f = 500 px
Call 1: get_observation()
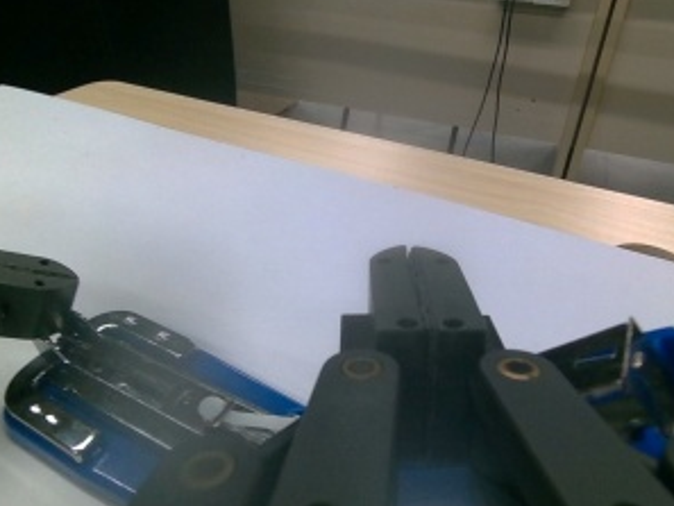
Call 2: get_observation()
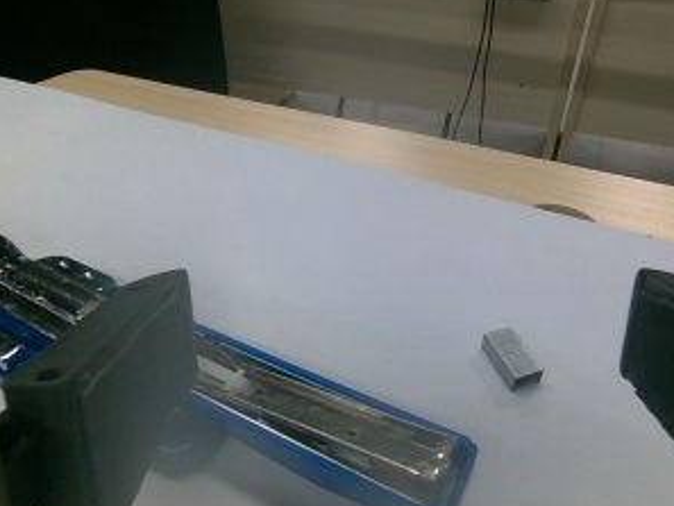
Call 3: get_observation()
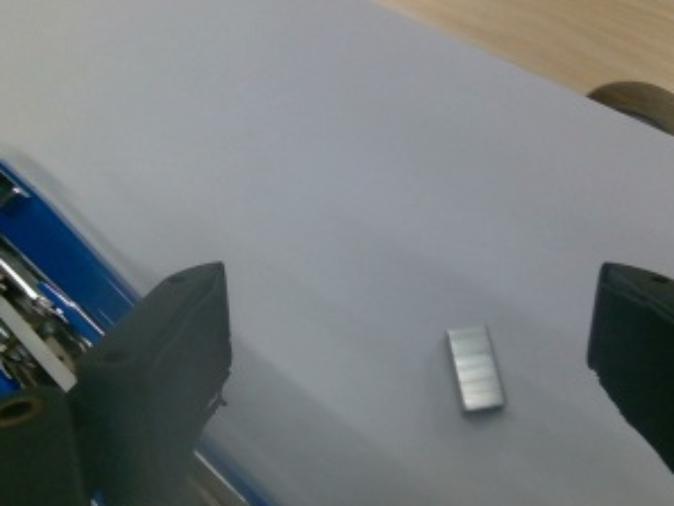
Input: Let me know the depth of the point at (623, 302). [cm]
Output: 8.5 centimeters.
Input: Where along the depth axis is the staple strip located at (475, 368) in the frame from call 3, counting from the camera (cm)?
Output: 14.2 centimeters.
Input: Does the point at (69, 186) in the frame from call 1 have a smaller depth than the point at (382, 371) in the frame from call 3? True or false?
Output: False.
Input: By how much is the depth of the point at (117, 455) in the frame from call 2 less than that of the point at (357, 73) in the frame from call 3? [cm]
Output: 14.3 centimeters.
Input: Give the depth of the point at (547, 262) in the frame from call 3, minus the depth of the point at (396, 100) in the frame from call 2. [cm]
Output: -127.5 centimeters.
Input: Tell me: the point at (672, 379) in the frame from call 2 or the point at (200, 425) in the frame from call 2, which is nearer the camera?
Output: The point at (672, 379) in the frame from call 2.
